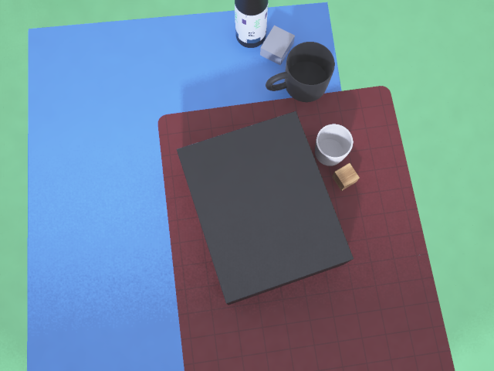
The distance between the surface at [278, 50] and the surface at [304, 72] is 2.1 in.
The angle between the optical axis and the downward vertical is 15°.
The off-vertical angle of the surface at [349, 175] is 90°.
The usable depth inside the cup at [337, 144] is 1.9 in.
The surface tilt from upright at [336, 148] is 90°.
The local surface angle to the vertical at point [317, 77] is 90°.
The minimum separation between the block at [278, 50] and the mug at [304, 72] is 0.6 in.
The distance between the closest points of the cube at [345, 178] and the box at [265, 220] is 1.3 in.
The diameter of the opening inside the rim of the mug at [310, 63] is 2.8 in.
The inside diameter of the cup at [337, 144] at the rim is 1.9 in.
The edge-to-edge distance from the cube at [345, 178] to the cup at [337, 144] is 0.4 in.
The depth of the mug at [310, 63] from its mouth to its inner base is 2.2 in.
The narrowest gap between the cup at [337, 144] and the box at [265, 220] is 0.7 in.
